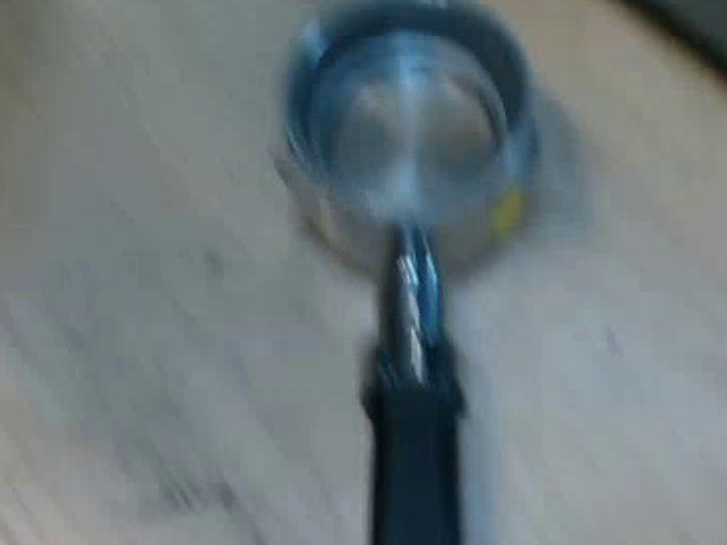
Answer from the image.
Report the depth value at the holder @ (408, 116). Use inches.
12.3in
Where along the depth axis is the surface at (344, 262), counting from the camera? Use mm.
321mm
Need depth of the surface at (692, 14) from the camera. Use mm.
308mm
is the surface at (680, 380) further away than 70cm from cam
No
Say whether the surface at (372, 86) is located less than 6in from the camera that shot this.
No
